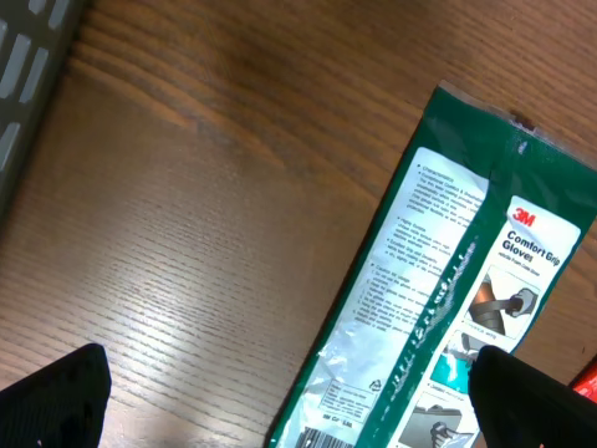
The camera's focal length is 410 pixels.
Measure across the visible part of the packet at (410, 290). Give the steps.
True span ≈ 12.6 cm
Endpoints: (353, 262), (516, 344)
Apparent span = √((516 - 353)² + (344 - 262)²) = 182 px
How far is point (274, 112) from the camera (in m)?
0.247
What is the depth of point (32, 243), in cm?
24.2
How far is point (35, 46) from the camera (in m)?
0.174
